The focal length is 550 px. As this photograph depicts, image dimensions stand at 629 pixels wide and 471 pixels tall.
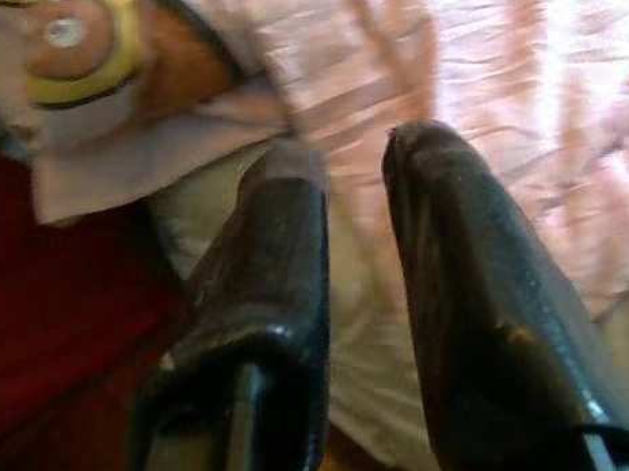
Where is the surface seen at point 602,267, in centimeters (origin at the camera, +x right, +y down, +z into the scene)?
(12.2, 1.4, 22.1)

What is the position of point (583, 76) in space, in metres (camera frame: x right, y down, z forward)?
(0.133, -0.079, 0.253)

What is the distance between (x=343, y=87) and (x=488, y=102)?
2.73 inches

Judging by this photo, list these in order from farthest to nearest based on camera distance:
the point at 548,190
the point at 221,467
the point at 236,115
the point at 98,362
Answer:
1. the point at 98,362
2. the point at 236,115
3. the point at 548,190
4. the point at 221,467

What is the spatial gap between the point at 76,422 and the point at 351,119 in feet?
2.19

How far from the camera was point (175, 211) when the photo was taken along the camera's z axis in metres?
0.34

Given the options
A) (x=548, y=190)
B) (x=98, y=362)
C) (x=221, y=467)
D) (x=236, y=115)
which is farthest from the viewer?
(x=98, y=362)

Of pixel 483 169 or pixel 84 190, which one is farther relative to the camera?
pixel 84 190

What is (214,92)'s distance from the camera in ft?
0.90

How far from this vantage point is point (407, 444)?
345 millimetres

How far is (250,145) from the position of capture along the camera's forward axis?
0.29 meters

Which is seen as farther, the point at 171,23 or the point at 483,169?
the point at 171,23

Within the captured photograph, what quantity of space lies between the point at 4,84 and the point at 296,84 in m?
0.17

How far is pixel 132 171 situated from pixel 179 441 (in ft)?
0.85

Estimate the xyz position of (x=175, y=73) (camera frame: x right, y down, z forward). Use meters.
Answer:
(-0.068, -0.079, 0.263)

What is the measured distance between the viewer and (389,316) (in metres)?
0.26

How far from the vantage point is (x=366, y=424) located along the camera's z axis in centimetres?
36.4

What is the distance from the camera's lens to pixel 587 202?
0.752ft

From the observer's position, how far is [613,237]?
22.3 centimetres

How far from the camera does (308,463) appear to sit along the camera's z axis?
0.08 metres

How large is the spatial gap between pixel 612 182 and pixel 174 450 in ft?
0.74

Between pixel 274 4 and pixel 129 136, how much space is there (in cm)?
10.8

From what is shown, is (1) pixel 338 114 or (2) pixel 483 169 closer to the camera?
(2) pixel 483 169
